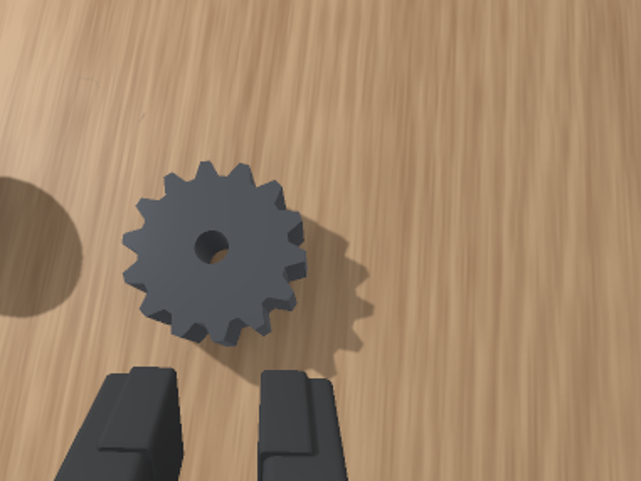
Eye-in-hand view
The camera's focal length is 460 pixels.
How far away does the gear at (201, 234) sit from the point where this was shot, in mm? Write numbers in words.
one hundred twenty-seven millimetres
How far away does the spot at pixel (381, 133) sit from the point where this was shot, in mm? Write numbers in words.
one hundred fifty-nine millimetres
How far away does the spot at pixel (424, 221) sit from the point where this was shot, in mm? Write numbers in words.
one hundred fifty millimetres
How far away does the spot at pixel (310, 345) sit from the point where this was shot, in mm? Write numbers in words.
one hundred thirty-eight millimetres
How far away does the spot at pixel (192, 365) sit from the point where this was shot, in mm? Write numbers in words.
one hundred thirty-five millimetres
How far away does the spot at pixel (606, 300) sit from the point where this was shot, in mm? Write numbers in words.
one hundred forty-three millimetres
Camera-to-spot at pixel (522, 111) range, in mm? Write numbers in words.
one hundred sixty-one millimetres
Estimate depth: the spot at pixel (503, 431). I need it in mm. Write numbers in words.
one hundred thirty-two millimetres
